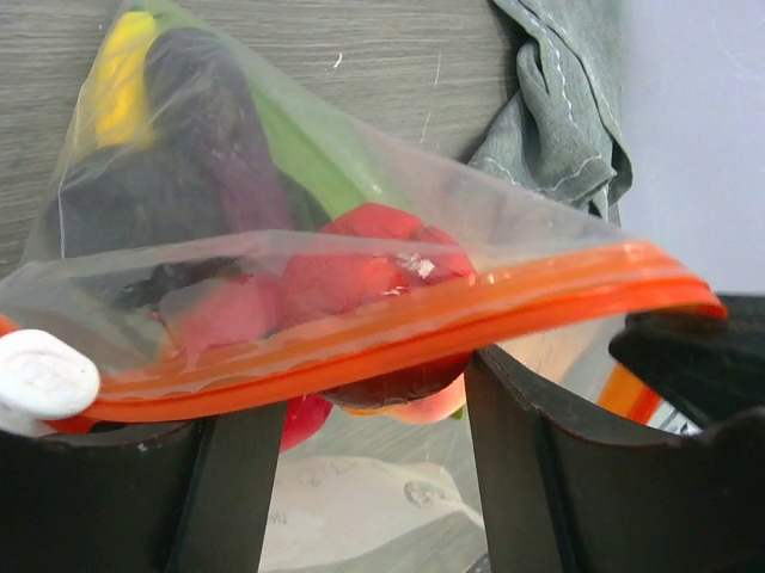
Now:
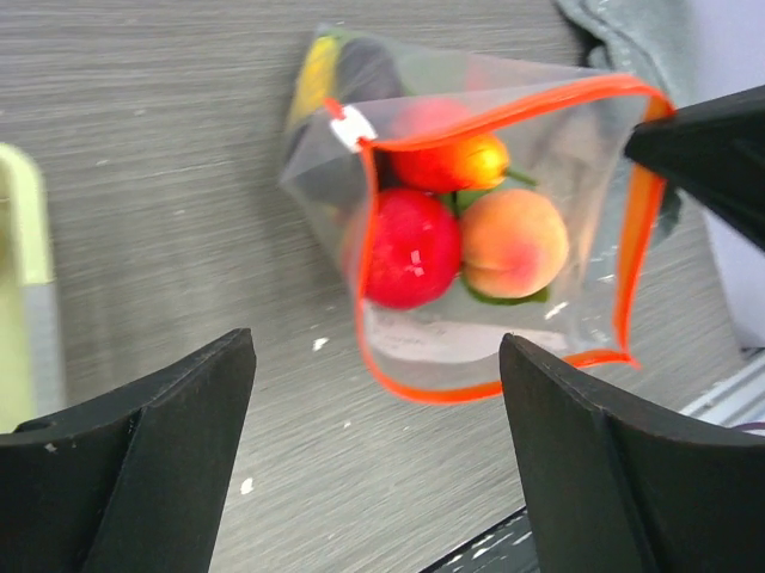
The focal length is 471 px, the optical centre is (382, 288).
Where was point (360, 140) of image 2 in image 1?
moved
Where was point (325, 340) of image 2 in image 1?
hidden
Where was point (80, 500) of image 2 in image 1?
on the gripper
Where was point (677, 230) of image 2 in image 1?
hidden
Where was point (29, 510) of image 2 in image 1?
on the gripper
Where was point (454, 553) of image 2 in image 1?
out of view
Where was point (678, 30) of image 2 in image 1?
[610, 29]
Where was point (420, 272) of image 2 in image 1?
hidden
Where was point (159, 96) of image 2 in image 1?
out of view
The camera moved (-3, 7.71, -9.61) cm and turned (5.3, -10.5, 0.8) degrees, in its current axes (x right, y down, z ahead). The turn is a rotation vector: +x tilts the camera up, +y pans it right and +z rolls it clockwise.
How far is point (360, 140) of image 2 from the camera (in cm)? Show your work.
Match in image 1: it moved, so can't triangulate
Depth ≈ 17.8 cm
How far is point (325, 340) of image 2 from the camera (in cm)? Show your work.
Match in image 1: hidden, so can't triangulate
Depth ≈ 34.6 cm
